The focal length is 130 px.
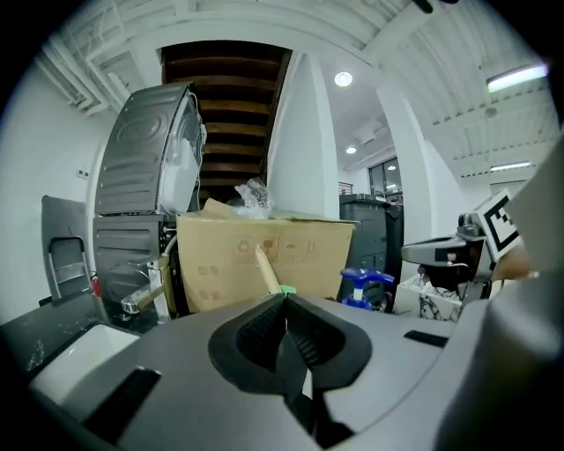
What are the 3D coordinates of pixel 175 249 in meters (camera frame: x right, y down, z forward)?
(-0.582, 0.121, 0.594)

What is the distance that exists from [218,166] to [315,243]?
6.498 ft

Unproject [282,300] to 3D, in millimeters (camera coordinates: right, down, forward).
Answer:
(-2, 58, 97)

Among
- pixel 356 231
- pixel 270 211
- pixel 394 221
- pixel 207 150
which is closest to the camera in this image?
pixel 270 211

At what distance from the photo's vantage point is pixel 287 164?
122.1 cm

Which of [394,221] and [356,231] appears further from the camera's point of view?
[394,221]

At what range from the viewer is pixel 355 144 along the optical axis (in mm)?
4185

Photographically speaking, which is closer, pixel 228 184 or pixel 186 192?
pixel 186 192

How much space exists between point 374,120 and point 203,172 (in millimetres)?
4869

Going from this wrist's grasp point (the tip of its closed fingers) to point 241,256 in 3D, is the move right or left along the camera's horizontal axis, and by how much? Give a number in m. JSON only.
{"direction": "left", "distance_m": 0.114}

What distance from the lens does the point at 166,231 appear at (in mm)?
534

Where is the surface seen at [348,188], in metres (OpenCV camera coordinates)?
(2.548, -1.567, 4.919)

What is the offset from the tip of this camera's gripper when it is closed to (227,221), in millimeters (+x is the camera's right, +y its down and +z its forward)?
(-143, -67, 193)

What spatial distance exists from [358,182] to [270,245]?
6016 millimetres

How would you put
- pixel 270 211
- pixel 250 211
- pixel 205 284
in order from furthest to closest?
pixel 270 211 > pixel 250 211 > pixel 205 284

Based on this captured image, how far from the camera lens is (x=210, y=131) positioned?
51.10 inches

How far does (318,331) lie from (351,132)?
213.99 inches

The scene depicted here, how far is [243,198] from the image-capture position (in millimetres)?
458

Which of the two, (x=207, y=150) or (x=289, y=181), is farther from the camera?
(x=207, y=150)

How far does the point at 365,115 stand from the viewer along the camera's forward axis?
113.07 inches

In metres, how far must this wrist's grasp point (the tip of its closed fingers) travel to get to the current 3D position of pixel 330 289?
0.388

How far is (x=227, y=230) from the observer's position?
0.305m

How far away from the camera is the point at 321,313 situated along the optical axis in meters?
0.072

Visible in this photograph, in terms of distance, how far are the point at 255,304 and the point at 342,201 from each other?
0.921m

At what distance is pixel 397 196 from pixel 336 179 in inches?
210.61

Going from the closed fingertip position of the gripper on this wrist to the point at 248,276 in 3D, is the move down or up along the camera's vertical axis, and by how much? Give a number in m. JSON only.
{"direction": "down", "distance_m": 0.075}

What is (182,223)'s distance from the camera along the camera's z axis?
282 millimetres
